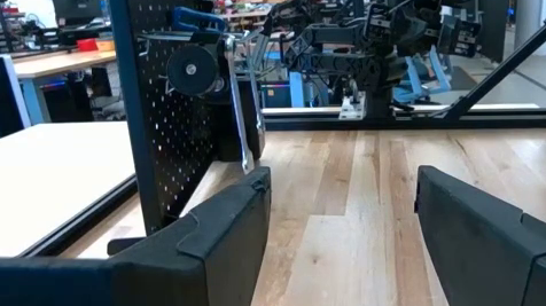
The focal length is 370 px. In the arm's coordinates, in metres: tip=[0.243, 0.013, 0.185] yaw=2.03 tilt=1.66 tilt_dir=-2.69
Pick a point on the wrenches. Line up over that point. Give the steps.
Wrenches: pixel (236, 106)
Where the gripper would land: below the image
Gap right in the image ≈ -0.087 m
Gap up in the image ≈ 0.246 m
Image right, in the arm's axes = (cos(yaw), sin(yaw)) = (cos(2.03), sin(2.03)) = (-0.443, 0.896)
Image up, in the arm's axes = (-sin(yaw), cos(yaw)) = (-0.896, -0.443)
Move = gap right * image right + gap up * image up = -0.087 * (-0.443, 0.896) + 0.246 * (-0.896, -0.443) = (-0.182, -0.187) m
Target = tip + move = (0.243, 0.013) + (-0.182, -0.187) = (0.061, -0.174) m
Distance to move = sqrt((-0.182)^2 + (-0.187)^2) = 0.261 m
Already lined up (within 0.02 m)? 0.261 >= 0.02, so no
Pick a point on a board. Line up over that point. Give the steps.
Board: pixel (157, 60)
Where the gripper would land: below the image
Gap right in the image ≈ -0.169 m
Gap up in the image ≈ 0.279 m
Image right, in the arm's axes = (cos(yaw), sin(yaw)) = (cos(2.03), sin(2.03)) = (-0.443, 0.896)
Image up, in the arm's axes = (-sin(yaw), cos(yaw)) = (-0.896, -0.443)
Move = gap right * image right + gap up * image up = -0.169 * (-0.443, 0.896) + 0.279 * (-0.896, -0.443) = (-0.175, -0.275) m
Target = tip + move = (0.243, 0.013) + (-0.175, -0.275) = (0.068, -0.262) m
Distance to move = sqrt((-0.175)^2 + (-0.275)^2) = 0.326 m
Already lined up (within 0.02 m)? 0.326 >= 0.02, so no
